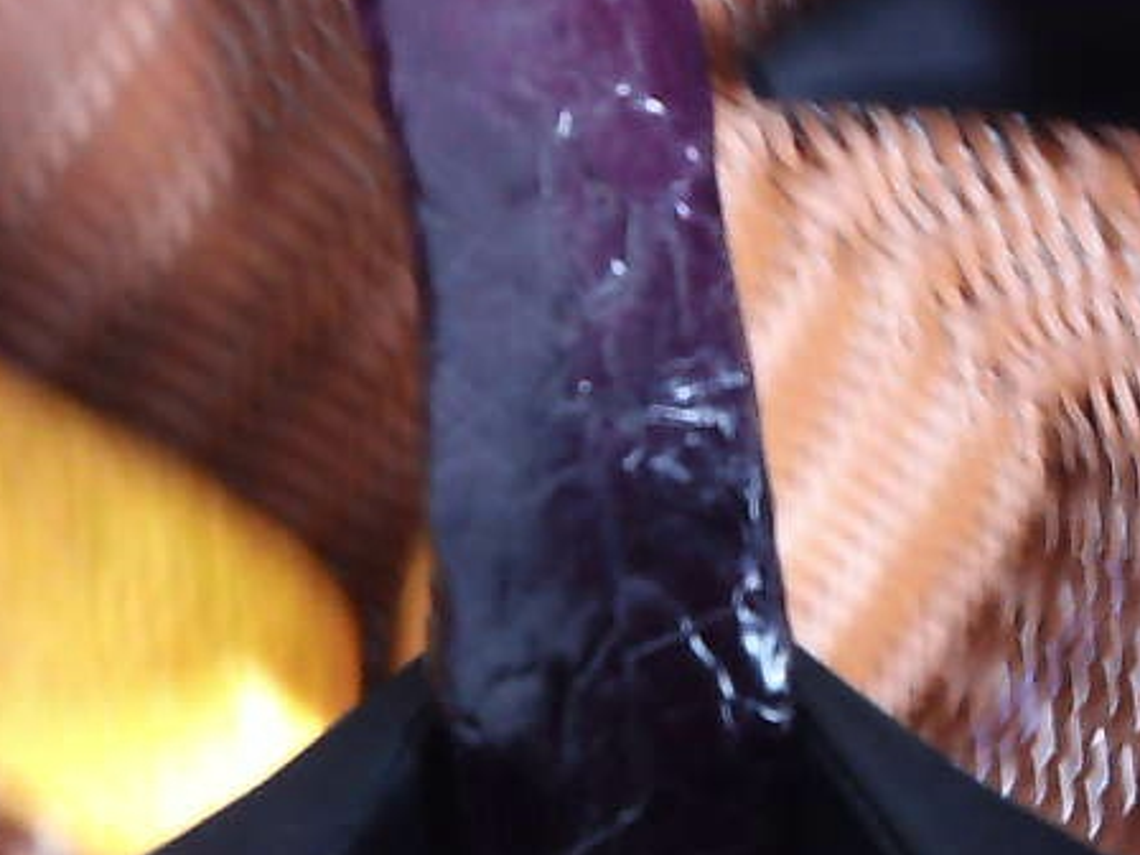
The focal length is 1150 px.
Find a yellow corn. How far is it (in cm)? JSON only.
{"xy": [11, 566], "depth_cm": 17.2}
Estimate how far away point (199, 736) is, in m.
0.182
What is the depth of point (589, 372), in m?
0.100
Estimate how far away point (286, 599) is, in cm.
18.9
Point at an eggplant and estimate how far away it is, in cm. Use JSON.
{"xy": [581, 466], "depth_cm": 9.9}
